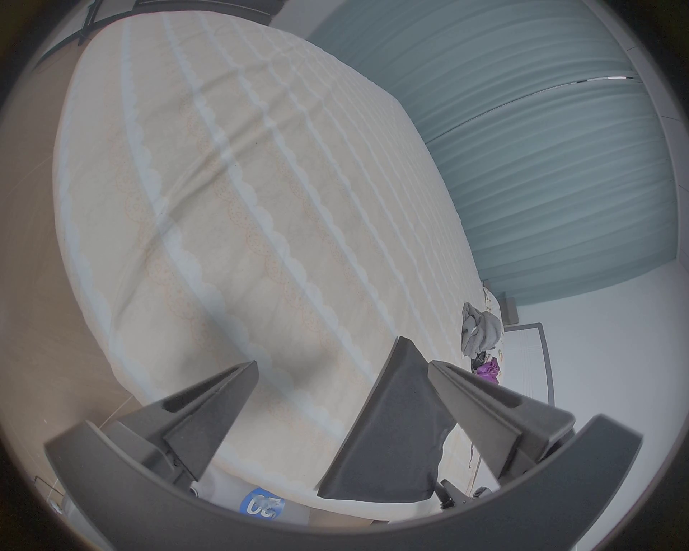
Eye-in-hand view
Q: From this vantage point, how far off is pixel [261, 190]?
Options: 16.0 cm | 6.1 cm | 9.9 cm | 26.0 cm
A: 16.0 cm
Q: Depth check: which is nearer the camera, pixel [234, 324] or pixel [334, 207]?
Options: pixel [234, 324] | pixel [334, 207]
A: pixel [234, 324]
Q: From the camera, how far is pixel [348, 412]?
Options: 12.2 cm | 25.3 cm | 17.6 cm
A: 17.6 cm
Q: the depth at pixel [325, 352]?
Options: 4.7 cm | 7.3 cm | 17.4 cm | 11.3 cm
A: 17.4 cm
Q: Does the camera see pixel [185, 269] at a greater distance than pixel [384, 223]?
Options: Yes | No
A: No
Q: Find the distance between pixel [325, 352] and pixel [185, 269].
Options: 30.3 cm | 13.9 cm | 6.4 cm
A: 13.9 cm
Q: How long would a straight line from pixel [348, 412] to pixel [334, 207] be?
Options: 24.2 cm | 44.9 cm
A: 24.2 cm
